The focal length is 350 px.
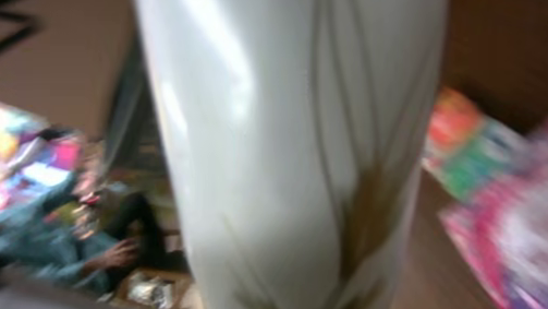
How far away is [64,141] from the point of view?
2154mm

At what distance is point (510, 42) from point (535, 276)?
0.775 feet

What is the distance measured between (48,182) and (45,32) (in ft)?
6.080

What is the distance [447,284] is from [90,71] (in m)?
0.702

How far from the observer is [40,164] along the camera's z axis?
2160 mm

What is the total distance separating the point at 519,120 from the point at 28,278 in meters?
0.529

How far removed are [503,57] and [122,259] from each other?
1545 mm

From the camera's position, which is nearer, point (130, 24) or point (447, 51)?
point (447, 51)

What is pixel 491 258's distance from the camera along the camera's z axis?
0.817 feet

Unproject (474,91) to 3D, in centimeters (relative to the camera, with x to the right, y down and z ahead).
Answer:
(21.0, -6.6, 35.9)

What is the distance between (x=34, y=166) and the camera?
2162 mm

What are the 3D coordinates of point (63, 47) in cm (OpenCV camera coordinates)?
(-39.0, -19.9, 67.6)

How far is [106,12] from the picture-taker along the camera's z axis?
657mm

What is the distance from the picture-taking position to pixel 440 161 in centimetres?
34.1

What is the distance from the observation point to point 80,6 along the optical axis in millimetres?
647

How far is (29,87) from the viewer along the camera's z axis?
27.62 inches

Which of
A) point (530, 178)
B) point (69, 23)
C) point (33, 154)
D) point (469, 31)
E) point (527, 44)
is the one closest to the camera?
point (530, 178)

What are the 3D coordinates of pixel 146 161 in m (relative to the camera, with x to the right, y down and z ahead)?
(-0.156, 0.008, 0.443)

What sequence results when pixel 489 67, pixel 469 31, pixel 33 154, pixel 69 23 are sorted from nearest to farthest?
pixel 489 67, pixel 469 31, pixel 69 23, pixel 33 154

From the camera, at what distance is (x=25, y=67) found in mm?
682

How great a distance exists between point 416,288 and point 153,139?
13.29 inches

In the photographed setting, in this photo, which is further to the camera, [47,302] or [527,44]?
[47,302]

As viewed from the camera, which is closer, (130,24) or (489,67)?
(489,67)
